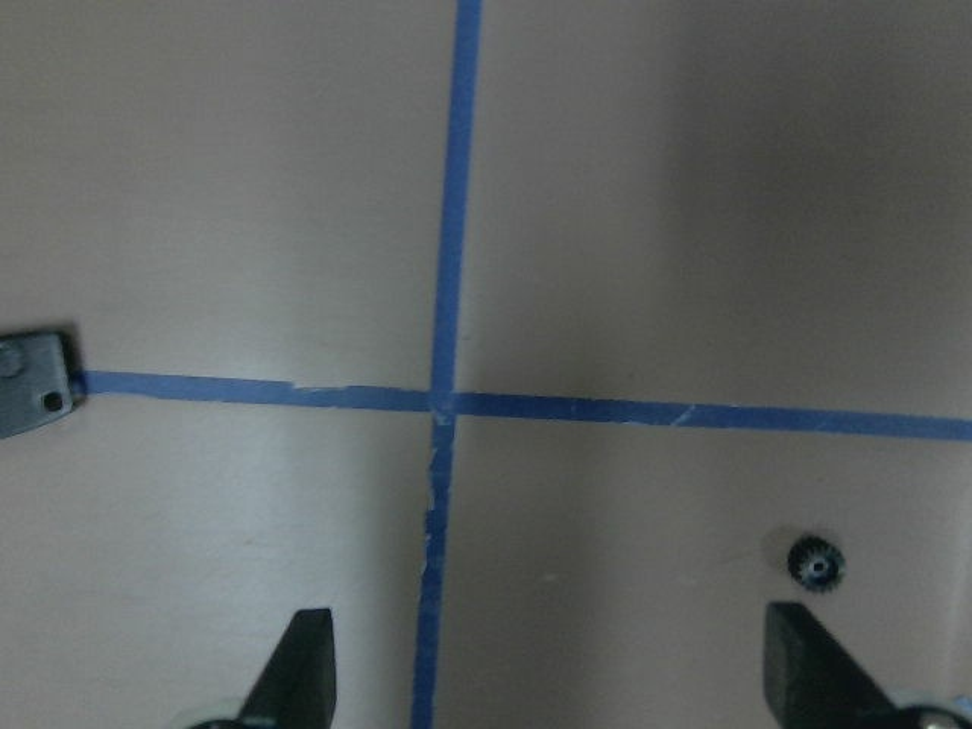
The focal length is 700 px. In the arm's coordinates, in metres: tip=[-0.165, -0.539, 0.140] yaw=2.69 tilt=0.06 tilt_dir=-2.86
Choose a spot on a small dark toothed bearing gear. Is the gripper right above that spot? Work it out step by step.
Small dark toothed bearing gear: pixel (814, 562)
Where the gripper would land: (506, 476)
Error right in the picture ≈ 0.135 m
Error up in the picture ≈ -0.042 m
Picture right, in the arm's axes = (cos(yaw), sin(yaw)) = (cos(2.69), sin(2.69)) = (-0.900, 0.436)
Picture up, in the arm's axes = (-sin(yaw), cos(yaw)) = (-0.436, -0.900)
Move = error right * picture right + error up * picture up = 0.135 * (-0.900, 0.436) + (-0.042) * (-0.436, -0.900) = (-0.103, 0.097) m
Target = tip + move = (-0.165, -0.539) + (-0.103, 0.097) = (-0.268, -0.442) m
Distance to move = sqrt((-0.103)^2 + 0.097^2) = 0.141 m
Lined up (within 0.02 m)? 0.141 >= 0.02, so no
